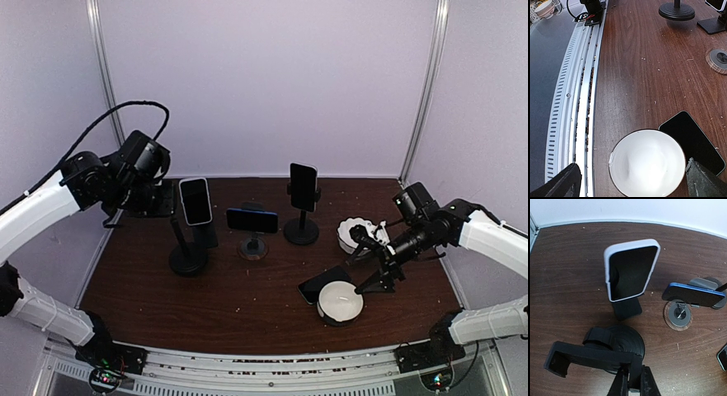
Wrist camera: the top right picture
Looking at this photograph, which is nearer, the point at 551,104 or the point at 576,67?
the point at 551,104

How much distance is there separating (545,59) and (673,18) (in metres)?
0.45

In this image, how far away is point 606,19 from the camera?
0.48 metres

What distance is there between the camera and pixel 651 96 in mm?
298

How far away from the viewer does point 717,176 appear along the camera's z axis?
19.4 centimetres

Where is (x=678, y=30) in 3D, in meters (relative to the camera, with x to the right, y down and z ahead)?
(0.156, -0.213, 0.379)

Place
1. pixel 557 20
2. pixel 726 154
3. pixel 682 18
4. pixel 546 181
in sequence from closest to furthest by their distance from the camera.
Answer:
pixel 726 154, pixel 546 181, pixel 682 18, pixel 557 20

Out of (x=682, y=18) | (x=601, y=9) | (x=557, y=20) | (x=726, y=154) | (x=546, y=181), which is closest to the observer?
(x=726, y=154)

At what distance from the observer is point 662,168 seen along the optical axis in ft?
0.60

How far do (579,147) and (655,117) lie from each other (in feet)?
0.57

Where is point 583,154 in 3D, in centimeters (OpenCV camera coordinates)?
(-9.6, 11.8, 26.8)

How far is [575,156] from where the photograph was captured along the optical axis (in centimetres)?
27.1

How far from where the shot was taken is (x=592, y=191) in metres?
0.23

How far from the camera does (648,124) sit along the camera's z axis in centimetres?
27.2

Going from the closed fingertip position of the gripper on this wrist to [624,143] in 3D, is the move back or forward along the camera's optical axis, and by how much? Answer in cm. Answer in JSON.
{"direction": "forward", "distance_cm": 11.1}

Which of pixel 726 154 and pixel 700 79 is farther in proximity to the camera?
pixel 700 79

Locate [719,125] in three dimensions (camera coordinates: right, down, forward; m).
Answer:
(0.187, 0.056, 0.240)

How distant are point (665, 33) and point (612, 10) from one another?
28.2 cm

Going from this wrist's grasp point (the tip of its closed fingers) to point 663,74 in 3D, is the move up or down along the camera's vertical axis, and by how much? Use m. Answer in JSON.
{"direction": "up", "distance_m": 0.111}

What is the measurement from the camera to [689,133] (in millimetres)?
242

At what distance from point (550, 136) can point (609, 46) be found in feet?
0.98

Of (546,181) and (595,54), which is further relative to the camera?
(595,54)

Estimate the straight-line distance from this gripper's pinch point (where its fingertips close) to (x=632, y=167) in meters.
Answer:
0.12

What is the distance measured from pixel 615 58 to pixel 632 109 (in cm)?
15.9

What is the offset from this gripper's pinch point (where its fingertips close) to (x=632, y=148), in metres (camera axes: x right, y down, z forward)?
(0.002, 0.021, 0.107)

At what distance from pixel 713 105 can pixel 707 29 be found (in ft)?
0.85

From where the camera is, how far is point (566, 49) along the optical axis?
433mm
